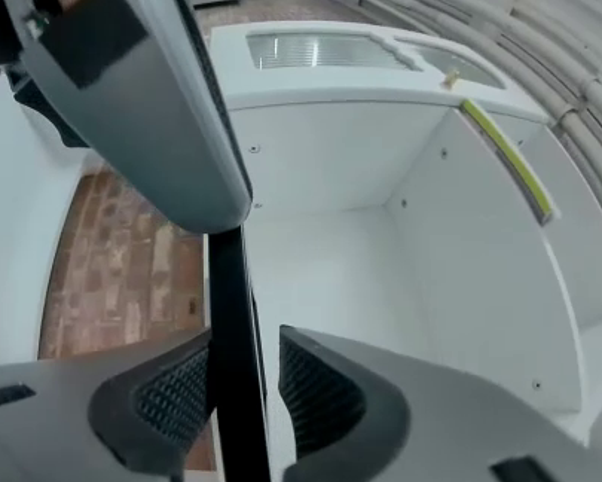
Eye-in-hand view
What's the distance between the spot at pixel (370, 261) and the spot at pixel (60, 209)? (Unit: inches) 27.6 inches
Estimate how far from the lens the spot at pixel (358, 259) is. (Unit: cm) 41.6 centimetres
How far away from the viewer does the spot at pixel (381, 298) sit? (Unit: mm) 391 millimetres
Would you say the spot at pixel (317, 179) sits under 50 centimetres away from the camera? yep
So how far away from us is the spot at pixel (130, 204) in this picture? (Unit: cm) 47.4 centimetres
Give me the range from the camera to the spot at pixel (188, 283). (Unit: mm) 422 millimetres
